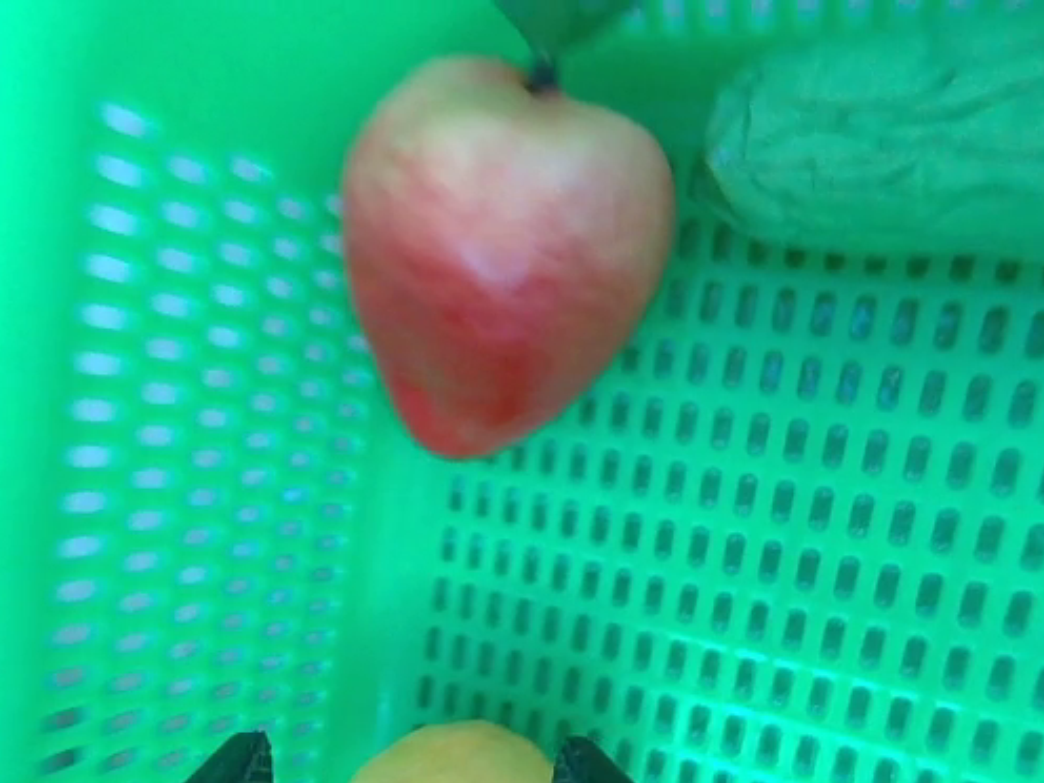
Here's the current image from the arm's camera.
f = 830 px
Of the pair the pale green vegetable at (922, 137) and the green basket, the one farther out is the green basket.
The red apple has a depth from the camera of 12.2 centimetres.
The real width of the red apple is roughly 5.3 centimetres.
